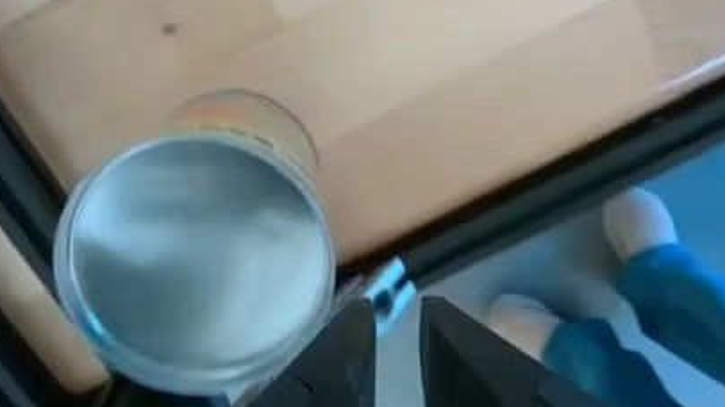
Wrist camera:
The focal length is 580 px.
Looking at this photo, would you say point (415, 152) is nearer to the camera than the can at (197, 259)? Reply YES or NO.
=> NO
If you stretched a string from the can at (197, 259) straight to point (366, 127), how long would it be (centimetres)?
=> 11.2 centimetres
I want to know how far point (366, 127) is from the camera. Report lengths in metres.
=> 0.244 metres
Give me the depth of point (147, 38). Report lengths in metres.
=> 0.221 metres
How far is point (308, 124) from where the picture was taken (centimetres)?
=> 24.0 centimetres
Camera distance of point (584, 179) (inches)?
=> 10.1 inches
